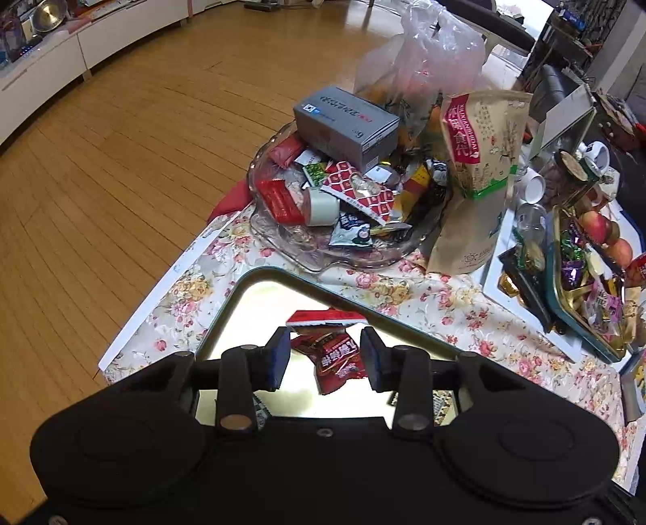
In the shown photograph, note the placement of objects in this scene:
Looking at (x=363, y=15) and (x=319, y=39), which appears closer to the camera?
(x=319, y=39)

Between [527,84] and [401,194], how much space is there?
5.946ft

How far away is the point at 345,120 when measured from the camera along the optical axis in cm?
32.5

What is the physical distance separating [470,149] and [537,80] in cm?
158.0

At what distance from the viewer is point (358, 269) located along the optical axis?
325 millimetres

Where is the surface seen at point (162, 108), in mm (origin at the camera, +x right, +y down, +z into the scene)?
(-575, -544, 844)

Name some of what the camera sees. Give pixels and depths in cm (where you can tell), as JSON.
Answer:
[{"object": "red snack packet", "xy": [337, 360], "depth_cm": 27.4}, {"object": "clear plastic bag", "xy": [424, 61]}, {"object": "gold metal tray", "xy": [259, 299], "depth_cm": 30.8}, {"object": "glass dish", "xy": [283, 238]}, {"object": "brown paper snack bag", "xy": [477, 162], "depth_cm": 25.3}, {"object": "grey box", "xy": [347, 125], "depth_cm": 32.1}]

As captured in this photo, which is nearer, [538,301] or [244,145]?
[538,301]

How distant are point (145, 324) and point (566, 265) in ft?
1.752

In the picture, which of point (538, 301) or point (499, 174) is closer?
point (499, 174)

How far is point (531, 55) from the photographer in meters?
1.298

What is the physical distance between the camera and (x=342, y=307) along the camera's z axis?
31.4 cm

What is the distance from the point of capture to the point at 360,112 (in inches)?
12.94

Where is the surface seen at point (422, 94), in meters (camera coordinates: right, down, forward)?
(0.107, -0.189, 0.287)

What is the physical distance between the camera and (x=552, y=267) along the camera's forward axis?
1.091ft

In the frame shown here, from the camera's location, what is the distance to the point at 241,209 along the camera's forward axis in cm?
35.2

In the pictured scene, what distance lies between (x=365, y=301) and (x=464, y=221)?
141 mm

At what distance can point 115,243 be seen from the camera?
61.0cm
